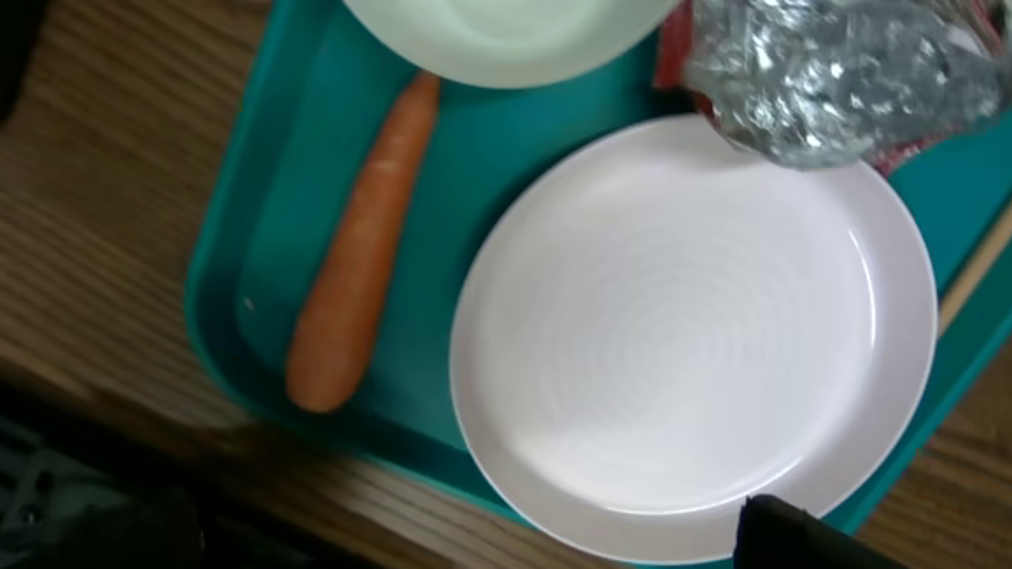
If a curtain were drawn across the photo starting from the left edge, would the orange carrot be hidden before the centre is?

yes

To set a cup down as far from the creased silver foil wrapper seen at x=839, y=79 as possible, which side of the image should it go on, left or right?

left

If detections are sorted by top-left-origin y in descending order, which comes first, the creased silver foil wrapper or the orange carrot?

the orange carrot

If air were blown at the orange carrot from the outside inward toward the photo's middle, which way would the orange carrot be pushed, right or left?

right

